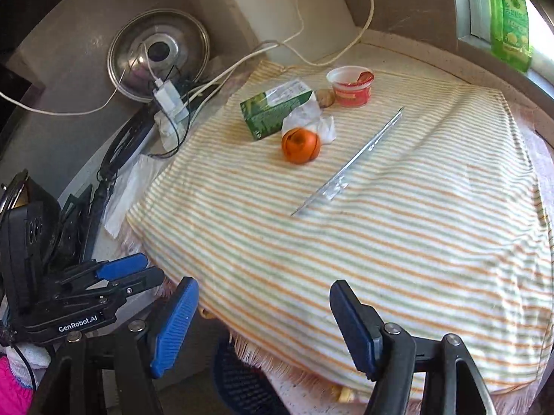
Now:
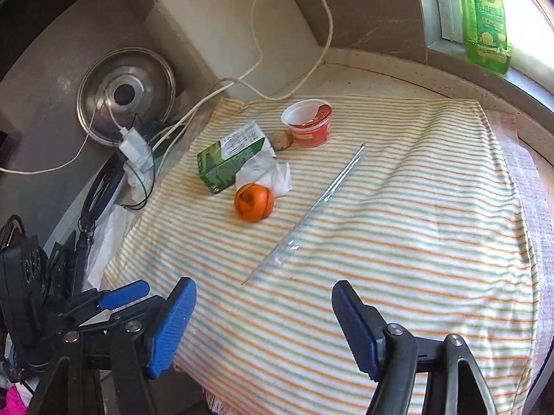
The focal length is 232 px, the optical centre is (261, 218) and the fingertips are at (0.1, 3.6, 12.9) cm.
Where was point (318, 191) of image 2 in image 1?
[361, 142]
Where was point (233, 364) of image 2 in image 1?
[278, 300]
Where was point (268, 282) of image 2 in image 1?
[317, 216]
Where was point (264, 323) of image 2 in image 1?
[314, 253]
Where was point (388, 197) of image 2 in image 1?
[426, 152]
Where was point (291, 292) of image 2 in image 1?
[342, 224]
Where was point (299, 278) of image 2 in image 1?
[349, 212]
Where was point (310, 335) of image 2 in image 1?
[363, 265]
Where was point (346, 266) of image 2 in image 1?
[393, 203]
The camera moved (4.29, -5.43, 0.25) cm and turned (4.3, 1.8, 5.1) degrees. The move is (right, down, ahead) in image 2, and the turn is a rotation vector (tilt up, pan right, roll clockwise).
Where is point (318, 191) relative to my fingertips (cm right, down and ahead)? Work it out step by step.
Same point in image 1: (361, 142)
Lens distortion: too large to triangulate
Depth by eye ≈ 27.4 cm
Right of the camera ≈ 6.9 cm
Down from the camera ≈ -3.3 cm
Offset = (right, down, depth) − fingertips = (6.9, -3.3, 27.4) − (0.1, 3.6, 12.9) = (6.8, -6.9, 14.5) cm
Between the fingers? no
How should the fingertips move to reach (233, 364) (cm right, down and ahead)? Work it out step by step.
Same point in image 1: (278, 300)
Lens distortion: too large to triangulate
Depth by eye ≈ 18.9 cm
Right of the camera ≈ -2.7 cm
Down from the camera ≈ 14.1 cm
Offset = (right, down, depth) − fingertips = (-2.7, 14.1, 18.9) − (0.1, 3.6, 12.9) = (-2.8, 10.5, 6.0) cm
Between the fingers? no
